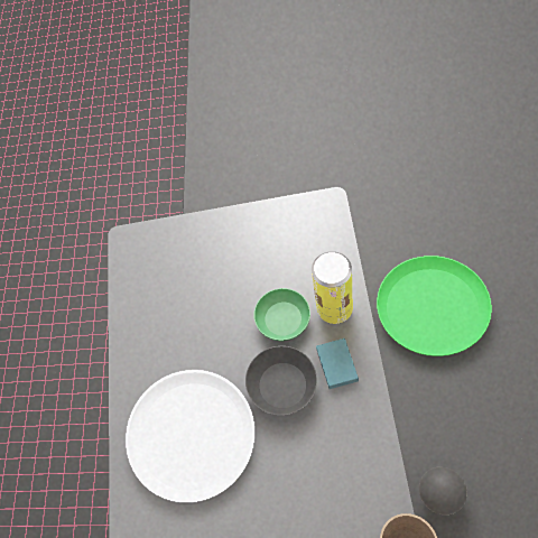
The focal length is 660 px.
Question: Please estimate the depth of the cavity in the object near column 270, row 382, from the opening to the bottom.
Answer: 2.6 cm

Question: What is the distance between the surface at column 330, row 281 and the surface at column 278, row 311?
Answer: 15.5 cm

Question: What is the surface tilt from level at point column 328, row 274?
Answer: 0°

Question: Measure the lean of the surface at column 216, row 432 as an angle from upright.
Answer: 90°

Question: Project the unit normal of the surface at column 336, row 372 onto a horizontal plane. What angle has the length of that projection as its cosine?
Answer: 90°

